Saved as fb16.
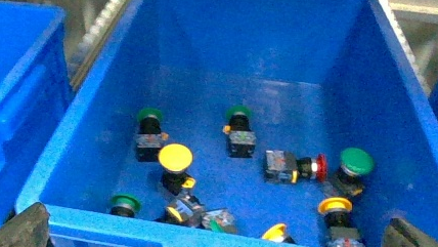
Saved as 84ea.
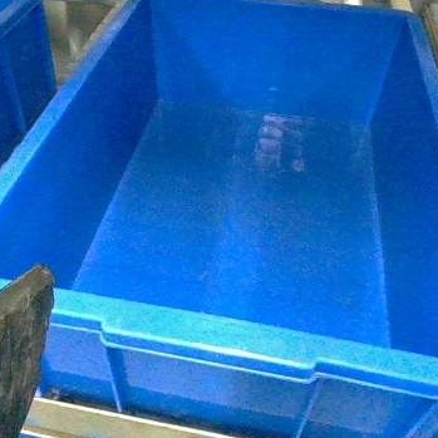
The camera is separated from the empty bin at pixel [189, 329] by 27.2 cm.
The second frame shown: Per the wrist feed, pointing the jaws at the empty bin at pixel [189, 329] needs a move down.
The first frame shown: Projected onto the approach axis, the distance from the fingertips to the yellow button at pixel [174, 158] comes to 35.5 cm.
